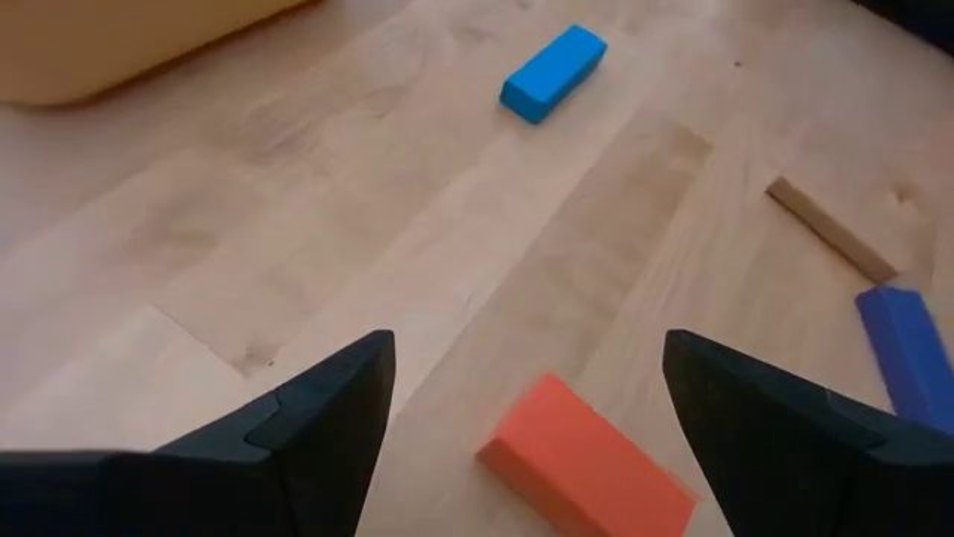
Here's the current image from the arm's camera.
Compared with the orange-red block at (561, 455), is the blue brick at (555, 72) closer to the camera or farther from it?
Farther

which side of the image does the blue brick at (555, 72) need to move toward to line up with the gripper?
Left

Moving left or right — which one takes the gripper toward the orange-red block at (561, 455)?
Right

